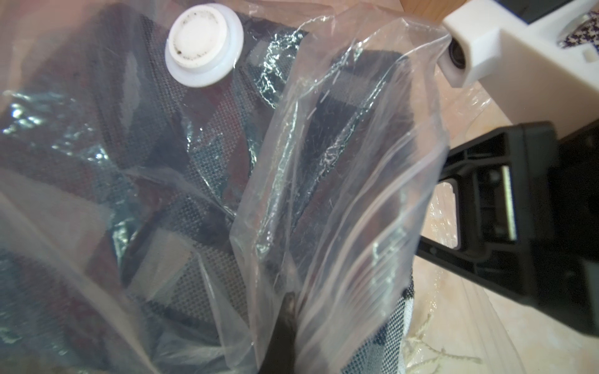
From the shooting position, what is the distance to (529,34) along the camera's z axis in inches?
2.98

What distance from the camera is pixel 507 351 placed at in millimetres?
215

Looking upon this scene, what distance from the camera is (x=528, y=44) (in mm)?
76

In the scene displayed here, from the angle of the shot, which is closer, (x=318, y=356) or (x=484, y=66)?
(x=318, y=356)

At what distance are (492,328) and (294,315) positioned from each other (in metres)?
0.270

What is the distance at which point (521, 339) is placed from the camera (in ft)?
0.725

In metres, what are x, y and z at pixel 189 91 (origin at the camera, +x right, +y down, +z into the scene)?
(-0.056, -0.045, 0.108)

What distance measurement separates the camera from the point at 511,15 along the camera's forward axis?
80 millimetres

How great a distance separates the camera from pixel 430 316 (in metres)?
0.214

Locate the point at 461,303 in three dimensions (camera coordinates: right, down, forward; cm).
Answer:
(17.5, 12.0, 22.3)

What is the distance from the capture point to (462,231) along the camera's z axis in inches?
3.79

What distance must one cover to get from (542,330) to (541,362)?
2.9 cm

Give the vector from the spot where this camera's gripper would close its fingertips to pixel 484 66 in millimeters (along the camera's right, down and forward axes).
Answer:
(81, -99, -4)

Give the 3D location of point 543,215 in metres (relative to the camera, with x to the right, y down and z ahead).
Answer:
(0.084, 0.010, 0.072)

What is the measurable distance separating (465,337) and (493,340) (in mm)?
32

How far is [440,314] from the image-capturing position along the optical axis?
216 mm

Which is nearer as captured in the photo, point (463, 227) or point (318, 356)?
point (318, 356)

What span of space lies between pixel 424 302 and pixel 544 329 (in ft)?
0.465

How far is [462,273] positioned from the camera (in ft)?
0.288

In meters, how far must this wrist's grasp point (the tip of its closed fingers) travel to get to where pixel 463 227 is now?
0.082

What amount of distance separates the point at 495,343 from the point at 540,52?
27.1 cm

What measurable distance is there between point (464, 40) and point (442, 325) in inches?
9.54
